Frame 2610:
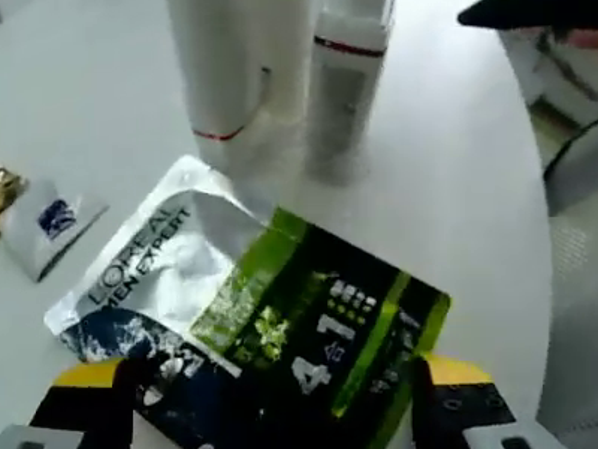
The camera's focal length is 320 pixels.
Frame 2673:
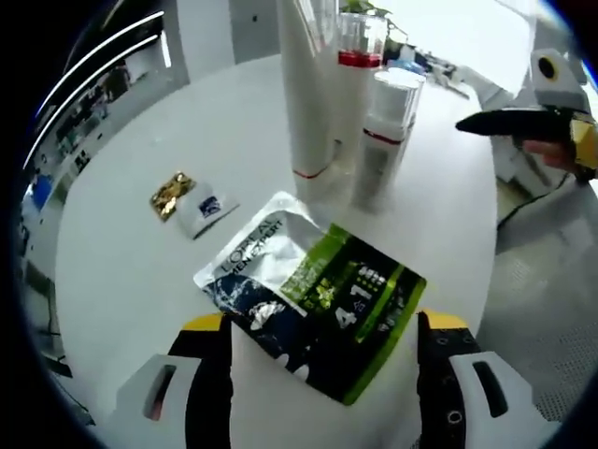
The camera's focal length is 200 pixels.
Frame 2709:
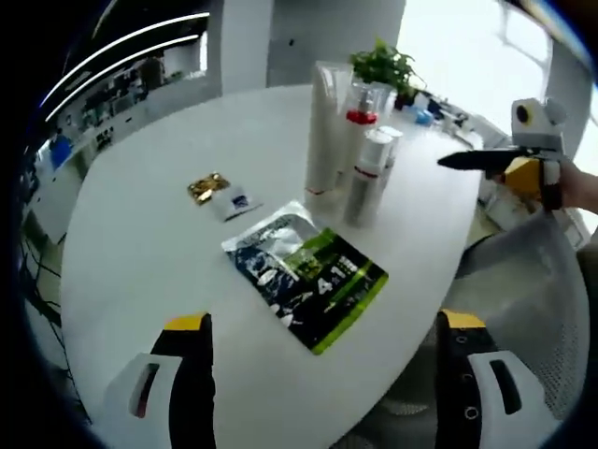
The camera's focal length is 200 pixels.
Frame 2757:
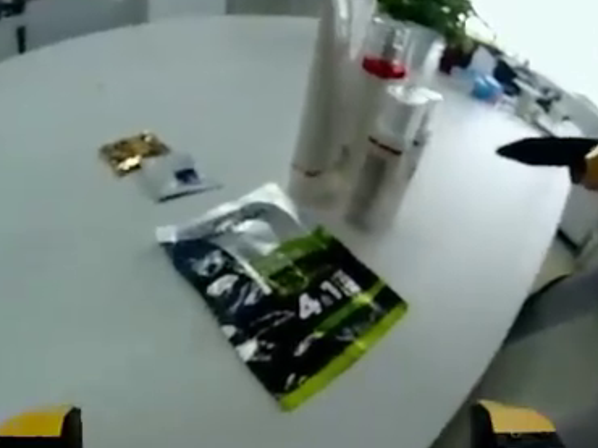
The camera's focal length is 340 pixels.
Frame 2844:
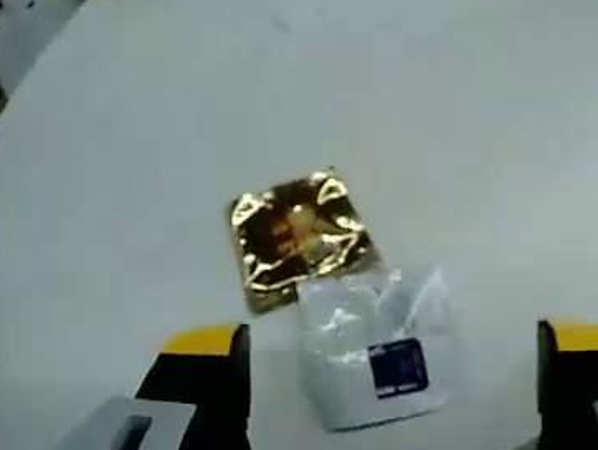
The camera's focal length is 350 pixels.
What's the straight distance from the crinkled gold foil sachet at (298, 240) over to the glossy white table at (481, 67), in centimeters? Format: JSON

{"answer_cm": 19.0}

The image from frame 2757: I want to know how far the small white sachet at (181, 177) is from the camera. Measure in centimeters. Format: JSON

{"answer_cm": 29.8}

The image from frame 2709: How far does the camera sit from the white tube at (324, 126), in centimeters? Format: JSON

{"answer_cm": 17.5}

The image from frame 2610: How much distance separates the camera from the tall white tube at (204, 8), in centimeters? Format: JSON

{"answer_cm": 8.5}

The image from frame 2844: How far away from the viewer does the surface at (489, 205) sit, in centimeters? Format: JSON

{"answer_cm": 15.8}

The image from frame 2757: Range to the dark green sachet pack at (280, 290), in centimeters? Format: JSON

{"answer_cm": 22.3}

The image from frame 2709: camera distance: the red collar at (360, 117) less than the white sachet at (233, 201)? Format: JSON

{"answer": true}

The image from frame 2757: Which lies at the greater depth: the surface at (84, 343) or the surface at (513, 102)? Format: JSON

{"answer": "surface at (513, 102)"}

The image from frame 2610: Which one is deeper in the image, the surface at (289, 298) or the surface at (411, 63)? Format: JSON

{"answer": "surface at (411, 63)"}

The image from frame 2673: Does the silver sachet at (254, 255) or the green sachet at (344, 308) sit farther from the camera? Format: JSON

{"answer": "silver sachet"}

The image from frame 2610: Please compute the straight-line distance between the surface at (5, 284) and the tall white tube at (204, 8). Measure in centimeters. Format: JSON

{"answer_cm": 17.5}

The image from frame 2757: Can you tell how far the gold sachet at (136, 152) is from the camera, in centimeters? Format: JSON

{"answer_cm": 31.9}

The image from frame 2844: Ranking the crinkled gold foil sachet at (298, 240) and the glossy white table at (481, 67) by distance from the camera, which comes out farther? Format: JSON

{"answer": "glossy white table"}

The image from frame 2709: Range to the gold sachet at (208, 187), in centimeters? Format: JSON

{"answer_cm": 28.1}

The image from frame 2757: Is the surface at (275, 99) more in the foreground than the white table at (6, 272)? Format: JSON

{"answer": false}

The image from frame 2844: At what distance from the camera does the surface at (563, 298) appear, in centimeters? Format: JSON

{"answer_cm": 12.4}

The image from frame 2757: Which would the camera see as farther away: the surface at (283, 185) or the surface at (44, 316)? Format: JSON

{"answer": "surface at (283, 185)"}

